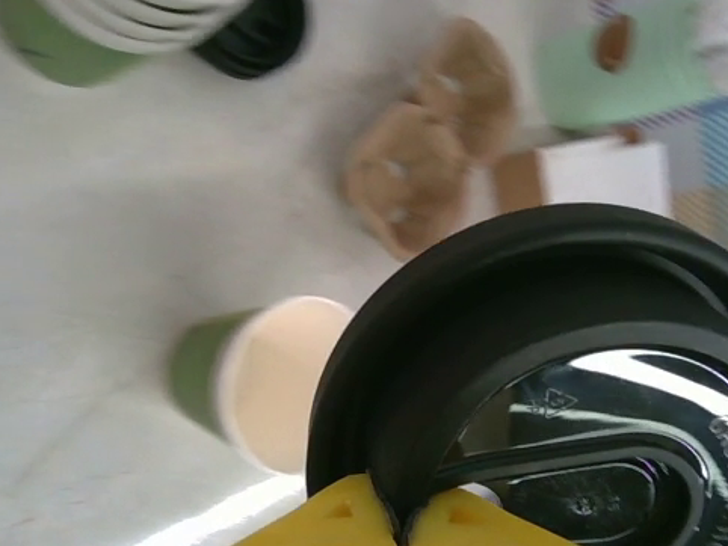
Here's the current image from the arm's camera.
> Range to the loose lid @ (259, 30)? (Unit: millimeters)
About 386 mm
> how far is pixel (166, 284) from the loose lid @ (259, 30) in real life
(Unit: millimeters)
About 171 mm
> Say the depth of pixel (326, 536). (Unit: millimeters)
About 73 mm
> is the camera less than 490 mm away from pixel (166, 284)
Yes
